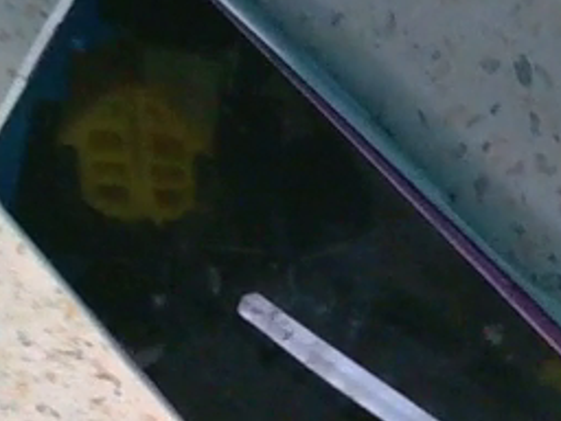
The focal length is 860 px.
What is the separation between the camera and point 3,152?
0.19 m

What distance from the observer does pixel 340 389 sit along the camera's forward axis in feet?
0.54

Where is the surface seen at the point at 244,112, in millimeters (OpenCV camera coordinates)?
(-7, -18, 166)

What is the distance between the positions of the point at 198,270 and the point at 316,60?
48 millimetres

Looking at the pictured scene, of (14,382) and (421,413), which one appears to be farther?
(14,382)

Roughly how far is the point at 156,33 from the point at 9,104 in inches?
1.61

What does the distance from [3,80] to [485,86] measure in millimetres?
113

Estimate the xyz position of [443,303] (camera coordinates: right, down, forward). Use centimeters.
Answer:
(3.0, 1.7, 15.4)

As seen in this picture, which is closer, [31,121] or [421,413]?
[421,413]

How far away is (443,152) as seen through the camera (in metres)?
0.16

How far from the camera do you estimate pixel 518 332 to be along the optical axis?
14.8cm

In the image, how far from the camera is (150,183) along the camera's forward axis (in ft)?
0.58

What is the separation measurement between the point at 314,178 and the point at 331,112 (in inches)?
0.50

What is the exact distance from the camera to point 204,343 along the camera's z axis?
178 mm

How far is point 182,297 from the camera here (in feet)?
0.58

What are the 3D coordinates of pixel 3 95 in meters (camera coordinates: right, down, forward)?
(-0.065, -0.027, 0.206)

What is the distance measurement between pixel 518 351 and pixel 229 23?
8.1cm

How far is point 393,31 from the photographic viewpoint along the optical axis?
16.3 centimetres

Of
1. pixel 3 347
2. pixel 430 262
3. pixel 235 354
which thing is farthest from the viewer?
pixel 3 347

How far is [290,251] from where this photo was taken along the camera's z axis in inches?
6.55

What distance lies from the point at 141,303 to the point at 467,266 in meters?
0.07

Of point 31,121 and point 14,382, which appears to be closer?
point 31,121

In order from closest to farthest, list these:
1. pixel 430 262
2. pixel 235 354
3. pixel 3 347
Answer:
pixel 430 262, pixel 235 354, pixel 3 347
